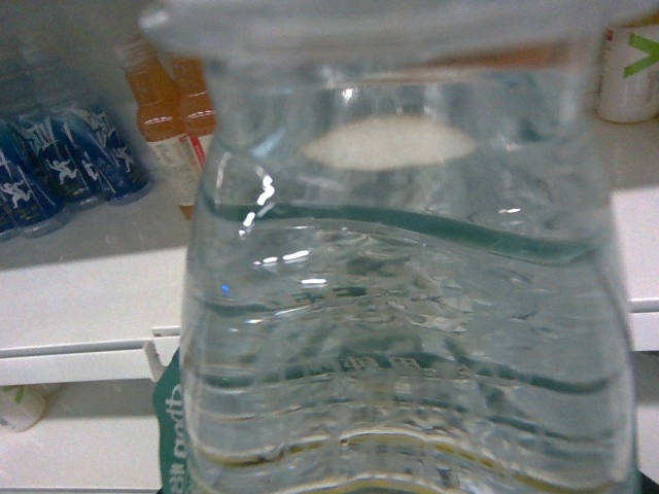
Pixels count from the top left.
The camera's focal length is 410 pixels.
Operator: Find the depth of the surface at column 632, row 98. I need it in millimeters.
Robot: Approx. 441 millimeters
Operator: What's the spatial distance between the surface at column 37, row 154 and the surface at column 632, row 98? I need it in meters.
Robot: Approx. 0.742 meters
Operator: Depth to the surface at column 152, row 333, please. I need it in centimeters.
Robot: Approx. 35.0 centimeters
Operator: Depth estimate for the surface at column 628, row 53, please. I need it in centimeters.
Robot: Approx. 42.0 centimeters
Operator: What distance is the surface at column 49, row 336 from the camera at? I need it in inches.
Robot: Approx. 15.0 inches
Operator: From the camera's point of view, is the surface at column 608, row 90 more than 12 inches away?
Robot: Yes
